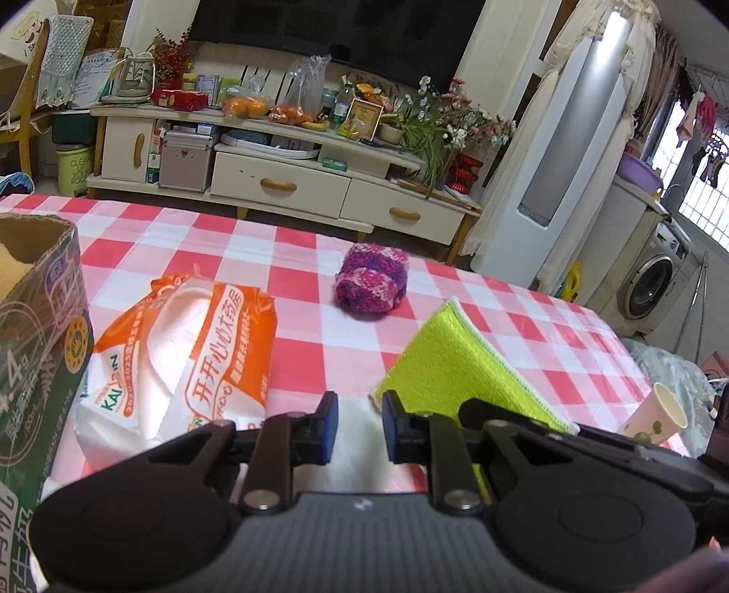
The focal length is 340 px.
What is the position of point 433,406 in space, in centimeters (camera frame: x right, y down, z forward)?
(4.4, 5.4, 20.3)

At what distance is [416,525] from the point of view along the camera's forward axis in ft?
0.176

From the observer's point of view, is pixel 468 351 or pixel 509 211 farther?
pixel 509 211

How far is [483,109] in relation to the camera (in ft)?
4.355

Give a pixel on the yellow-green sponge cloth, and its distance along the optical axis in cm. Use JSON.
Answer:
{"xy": [465, 369], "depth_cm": 19.1}

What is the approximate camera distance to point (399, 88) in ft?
4.062

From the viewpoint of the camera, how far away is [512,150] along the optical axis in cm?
122.7

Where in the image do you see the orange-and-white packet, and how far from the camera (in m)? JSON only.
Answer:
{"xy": [182, 359], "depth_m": 0.139}

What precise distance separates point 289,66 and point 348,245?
122.7cm

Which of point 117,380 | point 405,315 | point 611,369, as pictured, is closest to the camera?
point 117,380

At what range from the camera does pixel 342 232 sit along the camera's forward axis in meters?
1.394

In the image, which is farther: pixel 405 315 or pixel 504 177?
pixel 504 177

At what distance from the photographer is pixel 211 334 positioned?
6.14 inches

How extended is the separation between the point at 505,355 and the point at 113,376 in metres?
0.360

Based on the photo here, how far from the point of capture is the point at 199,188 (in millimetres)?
1119

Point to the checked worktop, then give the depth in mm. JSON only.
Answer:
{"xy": [537, 319], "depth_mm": 461}

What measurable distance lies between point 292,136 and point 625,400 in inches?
48.48

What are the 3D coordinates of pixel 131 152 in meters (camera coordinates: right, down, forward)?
(-0.908, -0.652, 0.986)

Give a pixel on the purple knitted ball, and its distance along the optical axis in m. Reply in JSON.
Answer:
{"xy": [372, 283], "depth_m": 0.311}

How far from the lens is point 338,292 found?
0.317 m

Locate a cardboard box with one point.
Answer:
(35, 329)

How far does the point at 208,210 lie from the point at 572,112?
1.562m
